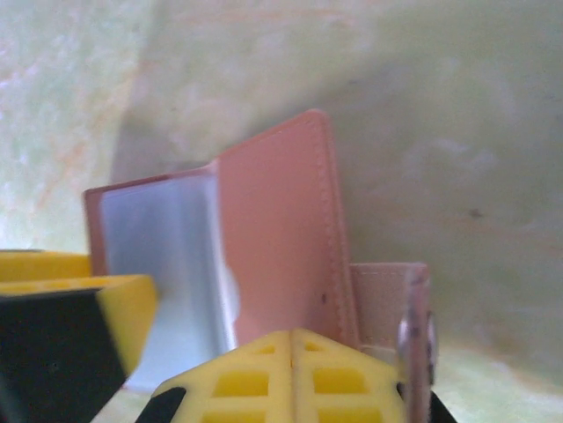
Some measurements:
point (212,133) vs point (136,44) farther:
point (136,44)
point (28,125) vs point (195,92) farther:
point (28,125)
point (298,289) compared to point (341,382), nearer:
point (341,382)
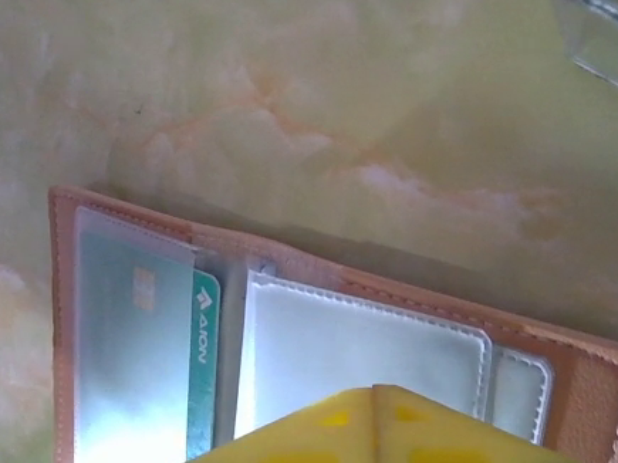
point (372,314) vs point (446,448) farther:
point (372,314)
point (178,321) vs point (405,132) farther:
point (178,321)
